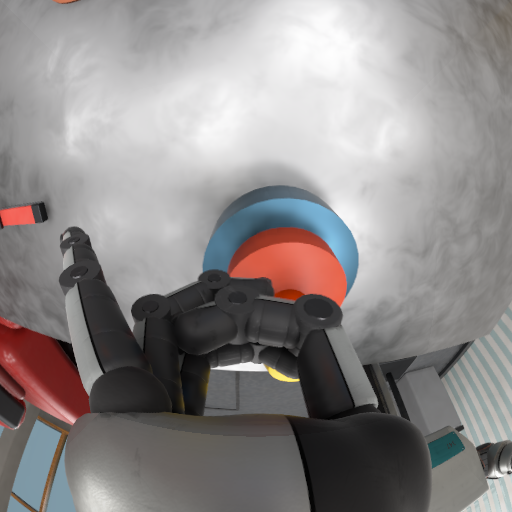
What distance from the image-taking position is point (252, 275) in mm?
178

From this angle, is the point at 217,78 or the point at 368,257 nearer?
the point at 217,78

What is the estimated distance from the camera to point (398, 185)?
22.6 centimetres

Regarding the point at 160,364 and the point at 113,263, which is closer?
the point at 160,364

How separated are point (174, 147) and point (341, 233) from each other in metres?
0.185

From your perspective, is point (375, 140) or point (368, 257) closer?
point (375, 140)

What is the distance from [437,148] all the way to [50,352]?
1.893m

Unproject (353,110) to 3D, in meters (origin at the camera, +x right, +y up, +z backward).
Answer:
(0.099, 0.148, -0.187)

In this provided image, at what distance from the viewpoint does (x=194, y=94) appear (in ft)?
0.589

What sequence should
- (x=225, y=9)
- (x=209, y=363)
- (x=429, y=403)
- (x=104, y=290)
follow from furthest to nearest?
(x=429, y=403), (x=225, y=9), (x=209, y=363), (x=104, y=290)

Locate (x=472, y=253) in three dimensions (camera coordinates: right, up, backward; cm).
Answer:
(37.8, 0.4, -27.5)

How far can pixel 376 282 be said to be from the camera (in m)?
0.296

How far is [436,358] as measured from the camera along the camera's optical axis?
1935 millimetres

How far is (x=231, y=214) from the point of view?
199 mm

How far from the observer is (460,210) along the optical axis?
23.8 centimetres

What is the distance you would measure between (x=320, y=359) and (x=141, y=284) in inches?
11.31

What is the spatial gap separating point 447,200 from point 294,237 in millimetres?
246

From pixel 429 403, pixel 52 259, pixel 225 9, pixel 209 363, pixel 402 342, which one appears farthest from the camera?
pixel 429 403

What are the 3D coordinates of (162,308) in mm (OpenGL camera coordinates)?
(-38, -21, -86)

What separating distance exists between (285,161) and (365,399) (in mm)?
213

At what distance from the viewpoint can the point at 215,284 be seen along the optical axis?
10.5cm

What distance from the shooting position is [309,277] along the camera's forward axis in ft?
0.582

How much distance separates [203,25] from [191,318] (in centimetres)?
25.7
